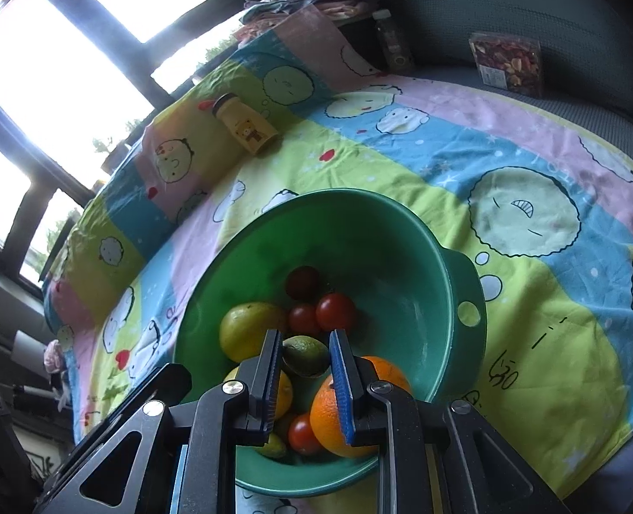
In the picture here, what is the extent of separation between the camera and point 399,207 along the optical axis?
148 millimetres

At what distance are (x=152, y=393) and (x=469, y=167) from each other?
1.051ft

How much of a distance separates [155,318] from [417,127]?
0.474 metres

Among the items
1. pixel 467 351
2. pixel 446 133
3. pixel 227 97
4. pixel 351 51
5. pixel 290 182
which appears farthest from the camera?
pixel 351 51

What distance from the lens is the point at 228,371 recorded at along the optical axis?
21.3 cm

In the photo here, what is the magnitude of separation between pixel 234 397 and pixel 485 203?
9.71 inches

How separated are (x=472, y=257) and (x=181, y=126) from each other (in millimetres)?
570

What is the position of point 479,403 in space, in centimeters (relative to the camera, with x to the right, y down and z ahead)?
(10.2, 8.9, 12.4)

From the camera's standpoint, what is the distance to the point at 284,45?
454mm

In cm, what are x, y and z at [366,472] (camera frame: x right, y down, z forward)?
(2.1, 8.4, 7.8)

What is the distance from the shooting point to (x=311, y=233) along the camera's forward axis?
0.229m

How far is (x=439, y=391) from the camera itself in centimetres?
8.6

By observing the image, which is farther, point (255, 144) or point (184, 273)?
point (255, 144)

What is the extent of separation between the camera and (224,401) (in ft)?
0.224

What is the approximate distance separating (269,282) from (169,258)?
30.5 cm

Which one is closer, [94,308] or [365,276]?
[365,276]

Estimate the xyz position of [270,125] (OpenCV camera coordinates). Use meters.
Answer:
(-0.085, -0.252, 0.459)

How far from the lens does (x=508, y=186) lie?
0.203 metres

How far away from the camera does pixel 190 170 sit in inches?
19.47

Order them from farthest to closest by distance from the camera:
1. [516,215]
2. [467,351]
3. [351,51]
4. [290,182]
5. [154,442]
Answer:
[351,51] > [290,182] > [516,215] > [467,351] > [154,442]

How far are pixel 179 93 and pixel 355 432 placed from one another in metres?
1.367

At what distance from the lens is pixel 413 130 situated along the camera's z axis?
0.318 meters

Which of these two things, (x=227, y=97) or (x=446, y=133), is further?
(x=227, y=97)
